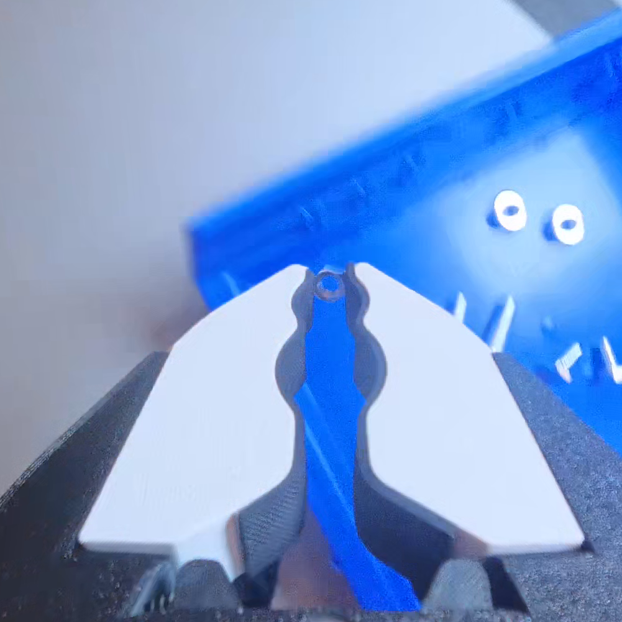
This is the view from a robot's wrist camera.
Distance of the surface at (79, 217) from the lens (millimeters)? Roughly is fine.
Approximately 273 mm.
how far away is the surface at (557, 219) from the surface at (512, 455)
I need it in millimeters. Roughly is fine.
225 mm or so.
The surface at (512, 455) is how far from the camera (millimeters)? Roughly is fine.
Maybe 74 mm.
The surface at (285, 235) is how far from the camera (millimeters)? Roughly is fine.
About 212 mm.
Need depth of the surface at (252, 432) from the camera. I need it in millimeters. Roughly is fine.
The surface at (252, 432) sits about 80 mm away.
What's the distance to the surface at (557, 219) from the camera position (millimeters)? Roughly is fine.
Approximately 261 mm.
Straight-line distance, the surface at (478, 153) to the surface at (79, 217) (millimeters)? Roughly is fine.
About 208 mm apart.
